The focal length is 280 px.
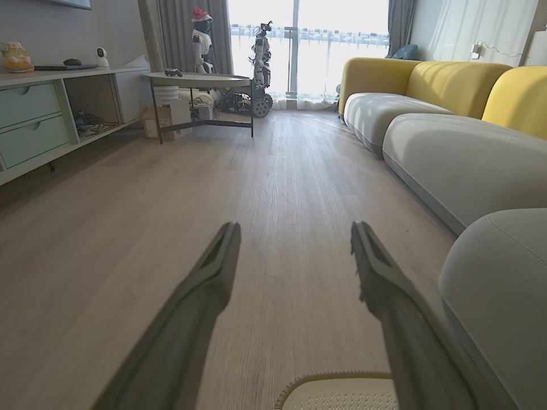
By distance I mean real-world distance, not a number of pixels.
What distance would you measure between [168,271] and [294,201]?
632 millimetres

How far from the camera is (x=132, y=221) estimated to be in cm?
117.0

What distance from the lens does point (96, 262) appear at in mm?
950

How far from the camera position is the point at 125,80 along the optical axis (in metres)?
1.873

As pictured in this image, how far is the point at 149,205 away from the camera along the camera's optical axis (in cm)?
129.3

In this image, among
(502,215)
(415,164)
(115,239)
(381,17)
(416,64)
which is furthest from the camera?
(381,17)

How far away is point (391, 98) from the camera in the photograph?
2.091 meters

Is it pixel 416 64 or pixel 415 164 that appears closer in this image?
pixel 415 164

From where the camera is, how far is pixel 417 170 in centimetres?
125.1

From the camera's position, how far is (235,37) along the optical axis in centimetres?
334.7

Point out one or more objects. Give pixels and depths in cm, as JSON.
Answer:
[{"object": "side table", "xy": [196, 81], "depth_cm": 194.2}]

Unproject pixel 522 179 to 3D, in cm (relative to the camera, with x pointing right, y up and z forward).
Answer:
(72.9, 7.4, 73.3)

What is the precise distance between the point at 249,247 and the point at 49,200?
99.6 cm

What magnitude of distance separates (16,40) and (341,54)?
10.441 ft

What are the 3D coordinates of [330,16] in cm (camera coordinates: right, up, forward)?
(71.0, 236.9, 334.6)

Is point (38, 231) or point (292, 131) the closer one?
point (38, 231)

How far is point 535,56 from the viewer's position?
1510mm

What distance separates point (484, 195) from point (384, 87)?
2.172 m
